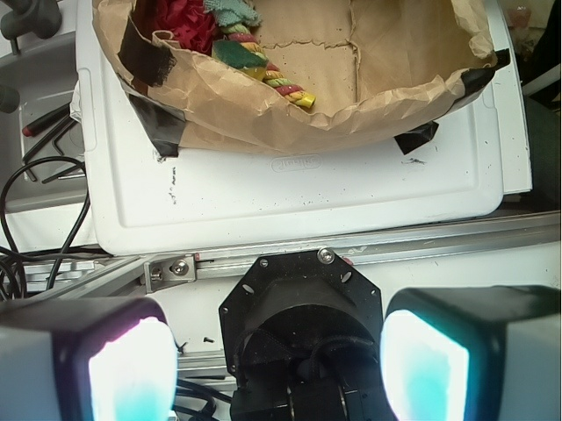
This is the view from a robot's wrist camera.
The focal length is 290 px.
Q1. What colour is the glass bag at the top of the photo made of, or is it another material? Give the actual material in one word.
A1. Paper

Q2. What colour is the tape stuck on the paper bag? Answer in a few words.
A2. Black

Q3. Is the spot at (421, 200) less than 120 millimeters out from the lens? (Y/N)
A3. N.

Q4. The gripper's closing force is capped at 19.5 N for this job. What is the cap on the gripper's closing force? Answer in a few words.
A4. 19.5 N

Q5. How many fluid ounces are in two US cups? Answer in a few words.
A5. 16 fluid ounces

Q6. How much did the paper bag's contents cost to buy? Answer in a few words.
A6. Can't tell from the photo

Q7. Depth of the metal rail at (421, 239) from the viewer? Reply in plain English.
A7. The range from the camera to the metal rail at (421, 239) is 282 millimeters.

Q8. Please report the distance between the lens and the white plastic board at (307, 192). Reply in plain English.
A8. The estimated depth of the white plastic board at (307, 192) from the camera is 283 millimeters.

